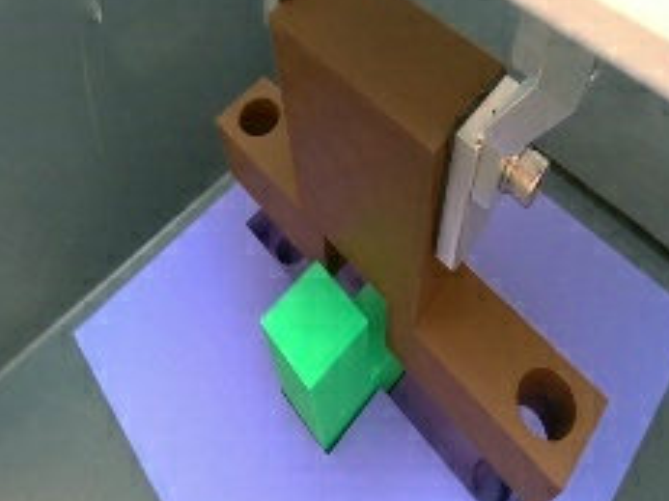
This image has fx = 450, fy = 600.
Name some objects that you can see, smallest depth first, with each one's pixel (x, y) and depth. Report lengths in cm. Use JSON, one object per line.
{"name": "green block", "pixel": [317, 337], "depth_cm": 16.9}
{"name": "green block", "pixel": [386, 369], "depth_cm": 21.0}

